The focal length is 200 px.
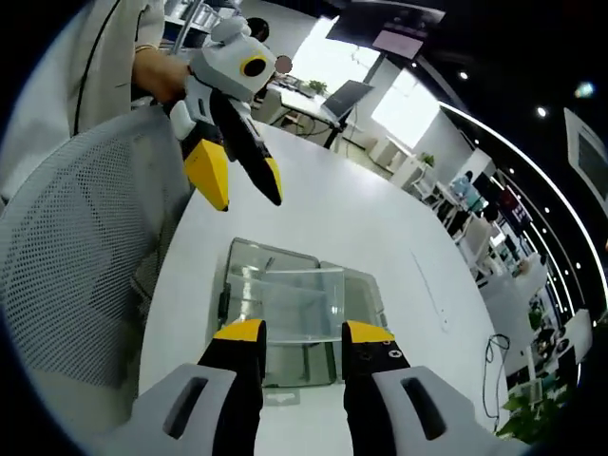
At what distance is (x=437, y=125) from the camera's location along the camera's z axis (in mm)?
4167

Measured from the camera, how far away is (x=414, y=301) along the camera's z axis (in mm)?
378

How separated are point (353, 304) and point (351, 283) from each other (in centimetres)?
3.6

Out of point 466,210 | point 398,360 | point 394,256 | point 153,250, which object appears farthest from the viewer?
point 466,210

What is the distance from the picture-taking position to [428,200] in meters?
3.146

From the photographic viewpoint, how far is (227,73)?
12.7 cm

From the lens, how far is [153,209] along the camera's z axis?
21.2cm

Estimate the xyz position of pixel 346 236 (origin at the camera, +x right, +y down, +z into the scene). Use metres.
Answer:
(0.087, 0.008, 0.416)

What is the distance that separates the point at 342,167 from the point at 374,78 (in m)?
4.812

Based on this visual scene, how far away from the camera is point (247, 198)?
0.350 m

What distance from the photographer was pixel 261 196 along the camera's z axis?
37.4 centimetres

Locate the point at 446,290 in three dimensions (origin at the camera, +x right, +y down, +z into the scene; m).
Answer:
(0.439, 0.180, 0.493)

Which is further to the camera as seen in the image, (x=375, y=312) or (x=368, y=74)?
(x=368, y=74)

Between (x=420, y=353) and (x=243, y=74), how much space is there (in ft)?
1.594

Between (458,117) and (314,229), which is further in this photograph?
(458,117)

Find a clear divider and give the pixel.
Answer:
(295, 302)

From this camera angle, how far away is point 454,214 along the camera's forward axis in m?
3.225

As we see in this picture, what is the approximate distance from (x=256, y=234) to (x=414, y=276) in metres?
0.394
